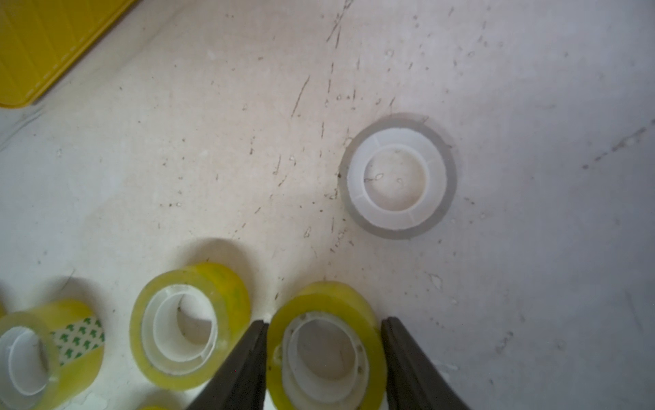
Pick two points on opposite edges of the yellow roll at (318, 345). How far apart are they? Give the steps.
Actual size ≈ 4.3 cm
Endpoints: (267, 345), (382, 345)
Size in the image = 382 − 267 = 115 px
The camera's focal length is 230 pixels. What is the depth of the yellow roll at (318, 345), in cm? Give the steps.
Depth = focal length × actual size / size in the image = 230 × 4.3 / 115 = 8.6 cm
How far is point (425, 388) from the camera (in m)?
0.06
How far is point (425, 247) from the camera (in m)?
0.10
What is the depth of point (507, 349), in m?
0.09
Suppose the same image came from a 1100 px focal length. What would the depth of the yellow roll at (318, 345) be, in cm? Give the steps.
Depth = focal length × actual size / size in the image = 1100 × 4.3 / 115 = 41.1 cm
